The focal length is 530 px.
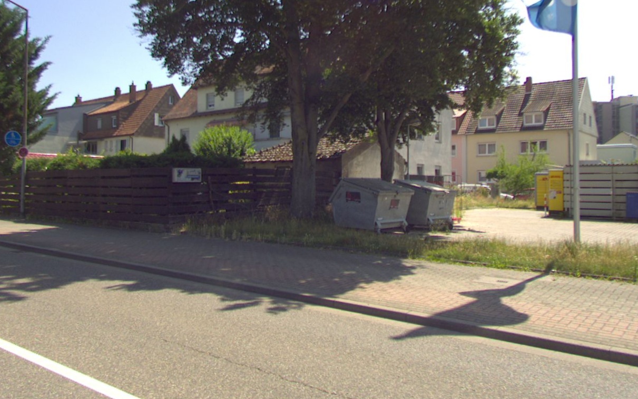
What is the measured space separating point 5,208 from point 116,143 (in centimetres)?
3101

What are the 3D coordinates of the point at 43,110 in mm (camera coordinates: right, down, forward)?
(-13116, -4085, 23980)

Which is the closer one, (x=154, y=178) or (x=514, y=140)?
(x=154, y=178)

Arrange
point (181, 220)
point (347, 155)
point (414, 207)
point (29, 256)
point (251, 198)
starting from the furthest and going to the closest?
point (347, 155), point (251, 198), point (414, 207), point (181, 220), point (29, 256)

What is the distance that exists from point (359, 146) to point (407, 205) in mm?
7831

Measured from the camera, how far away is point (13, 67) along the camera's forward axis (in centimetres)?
2294

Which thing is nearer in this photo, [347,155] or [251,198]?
[251,198]

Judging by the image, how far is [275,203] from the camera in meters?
18.7

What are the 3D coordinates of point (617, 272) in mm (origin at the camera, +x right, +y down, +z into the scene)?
(4524, 1066, 8444)

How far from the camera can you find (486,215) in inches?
1052

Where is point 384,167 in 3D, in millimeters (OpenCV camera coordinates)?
(3045, -1454, 24798)

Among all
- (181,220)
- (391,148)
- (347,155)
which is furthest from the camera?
(347,155)

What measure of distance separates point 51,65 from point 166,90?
95.9ft

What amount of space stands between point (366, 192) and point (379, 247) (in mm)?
3486

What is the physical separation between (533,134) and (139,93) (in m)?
40.8

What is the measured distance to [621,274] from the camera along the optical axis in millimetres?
8347

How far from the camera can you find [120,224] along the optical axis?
16212 mm

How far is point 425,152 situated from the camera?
36833 mm

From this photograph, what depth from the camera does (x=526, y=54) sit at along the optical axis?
12.7 m

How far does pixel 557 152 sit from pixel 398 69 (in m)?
40.6

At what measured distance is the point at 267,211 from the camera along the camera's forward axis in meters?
18.2

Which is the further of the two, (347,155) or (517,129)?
(517,129)

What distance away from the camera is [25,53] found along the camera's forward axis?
77.5ft
